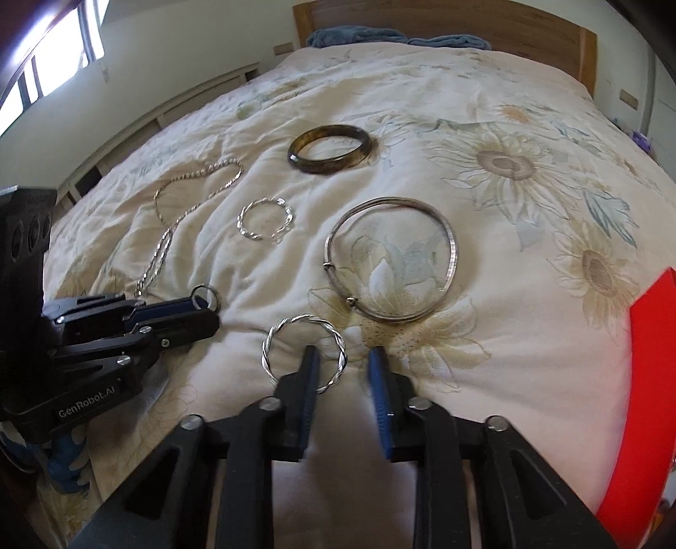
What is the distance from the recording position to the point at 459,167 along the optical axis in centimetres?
15.7

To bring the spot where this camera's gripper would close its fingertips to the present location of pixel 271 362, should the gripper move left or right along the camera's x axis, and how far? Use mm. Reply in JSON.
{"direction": "left", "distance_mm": 33}

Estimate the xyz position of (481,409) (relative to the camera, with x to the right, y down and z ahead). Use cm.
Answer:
(5.2, 4.6, 8.1)

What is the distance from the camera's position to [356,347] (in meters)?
0.106

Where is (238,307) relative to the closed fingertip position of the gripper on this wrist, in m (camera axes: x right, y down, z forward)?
(-0.056, -0.026, 0.000)

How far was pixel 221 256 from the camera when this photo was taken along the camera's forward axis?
0.151 m

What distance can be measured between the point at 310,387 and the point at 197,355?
0.069 metres

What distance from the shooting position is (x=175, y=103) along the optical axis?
101.7cm

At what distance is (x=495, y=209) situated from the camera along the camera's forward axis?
13.3cm

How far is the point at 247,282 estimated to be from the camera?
13.9 cm

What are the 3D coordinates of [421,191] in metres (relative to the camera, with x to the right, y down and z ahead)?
(0.047, -0.059, 0.146)

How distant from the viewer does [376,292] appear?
0.383 ft

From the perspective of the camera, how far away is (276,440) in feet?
0.203

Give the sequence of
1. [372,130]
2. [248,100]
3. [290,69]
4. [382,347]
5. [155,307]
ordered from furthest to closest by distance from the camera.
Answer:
[290,69] > [248,100] > [372,130] > [155,307] > [382,347]

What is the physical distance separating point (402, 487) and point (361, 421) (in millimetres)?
31

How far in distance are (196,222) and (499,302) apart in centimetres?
21.5

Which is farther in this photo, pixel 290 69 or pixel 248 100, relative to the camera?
pixel 290 69

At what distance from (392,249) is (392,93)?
32.6cm

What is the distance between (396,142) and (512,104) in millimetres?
305

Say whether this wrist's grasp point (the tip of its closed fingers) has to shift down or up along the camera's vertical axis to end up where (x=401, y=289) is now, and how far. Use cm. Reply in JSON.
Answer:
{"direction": "up", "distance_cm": 3.6}

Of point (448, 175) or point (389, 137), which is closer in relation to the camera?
point (448, 175)

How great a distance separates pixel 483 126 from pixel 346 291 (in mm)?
235

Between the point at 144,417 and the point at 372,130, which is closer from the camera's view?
the point at 144,417

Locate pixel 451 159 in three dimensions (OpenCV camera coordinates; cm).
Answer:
(7.9, -9.4, 16.3)

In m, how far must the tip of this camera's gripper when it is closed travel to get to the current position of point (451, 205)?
0.105

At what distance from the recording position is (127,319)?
0.384 feet

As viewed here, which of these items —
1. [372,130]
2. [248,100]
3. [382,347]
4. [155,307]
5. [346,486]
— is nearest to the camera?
[346,486]
